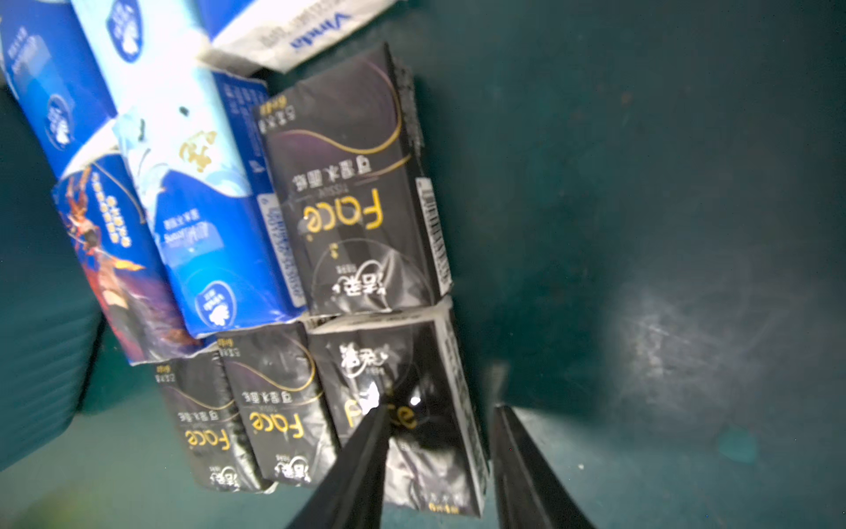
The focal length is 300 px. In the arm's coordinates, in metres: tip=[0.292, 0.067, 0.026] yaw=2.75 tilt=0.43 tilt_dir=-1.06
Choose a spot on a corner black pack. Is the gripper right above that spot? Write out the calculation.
Corner black pack: at (430, 457)
Spot straight below the gripper: (426, 431)
Offset right in the image ≈ 0.002 m
Offset up in the image ≈ -0.006 m
Image right, in the arm's axes = (cos(yaw), sin(yaw)) = (cos(2.75), sin(2.75)) = (-0.924, 0.382)
Image up, in the arm's axes = (-sin(yaw), cos(yaw)) = (-0.382, -0.924)
Move = offset right × image right + offset up × image up = 0.002 × (-0.924, 0.382) + (-0.006) × (-0.382, -0.924) = (0.000, 0.006) m
New position = tip + move = (0.292, 0.067) + (0.000, 0.006) = (0.292, 0.073) m
Length of the move = √(0.000² + 0.006²) = 0.006 m
Lined up (within 0.02 m)? 0.006 < 0.02, so yes
